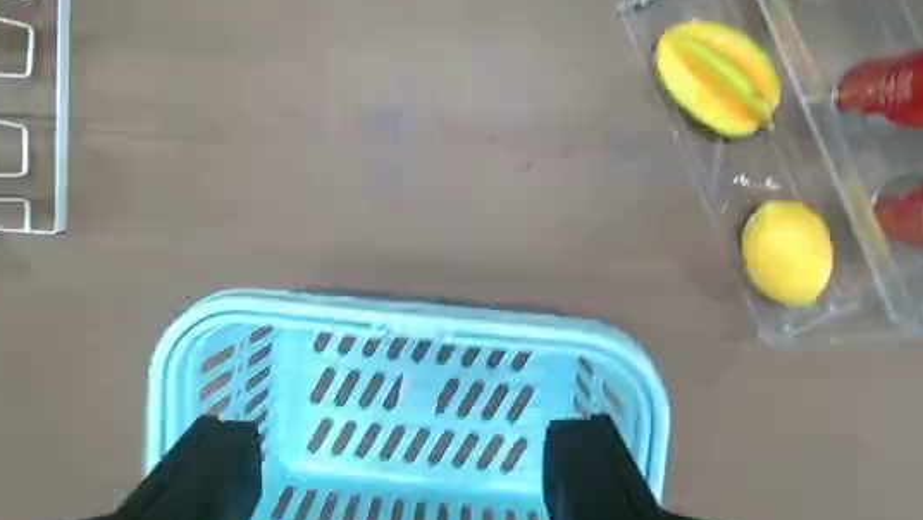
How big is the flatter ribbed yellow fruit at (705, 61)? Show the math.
True size ≈ 10.7 cm
Edges: (671, 27), (769, 125)
Size in pixels = √((769 − 671)² + (125 − 27)²) = 139 px
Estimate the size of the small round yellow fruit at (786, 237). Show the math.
True size ≈ 8.1 cm
Edges: (786, 202), (786, 303)
Size in pixels = 303 − 202 = 101 px
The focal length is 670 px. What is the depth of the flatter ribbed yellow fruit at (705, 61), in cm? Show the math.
Depth = focal length × true size ÷ size in pixels = 670 × 10.7 ÷ 139 = 51.6 cm
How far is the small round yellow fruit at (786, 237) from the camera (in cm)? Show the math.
Depth = focal length × true size ÷ size in pixels = 670 × 8.1 ÷ 101 = 53.7 cm
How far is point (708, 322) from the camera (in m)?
0.575
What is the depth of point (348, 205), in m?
0.579
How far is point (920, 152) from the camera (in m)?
0.553
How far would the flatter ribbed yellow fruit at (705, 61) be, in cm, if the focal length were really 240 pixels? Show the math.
Depth = focal length × true size ÷ size in pixels = 240 × 10.7 ÷ 139 = 18.5 cm
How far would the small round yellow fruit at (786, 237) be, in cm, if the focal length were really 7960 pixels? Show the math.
Depth = focal length × true size ÷ size in pixels = 7960 × 8.1 ÷ 101 = 638.4 cm
